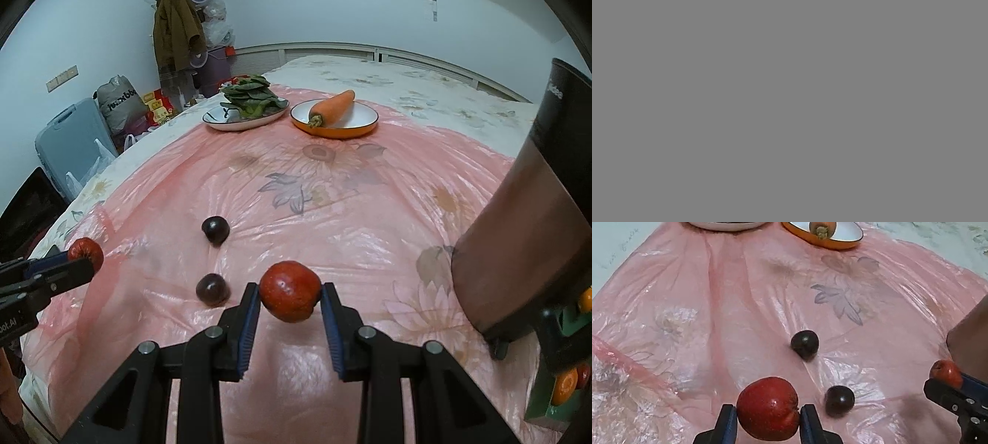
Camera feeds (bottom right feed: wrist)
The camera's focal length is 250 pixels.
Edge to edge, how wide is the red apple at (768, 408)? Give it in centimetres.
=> 2.9 cm
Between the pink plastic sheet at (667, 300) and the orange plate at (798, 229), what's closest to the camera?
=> The pink plastic sheet
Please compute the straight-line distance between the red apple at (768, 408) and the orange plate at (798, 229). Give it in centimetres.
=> 38.5 cm
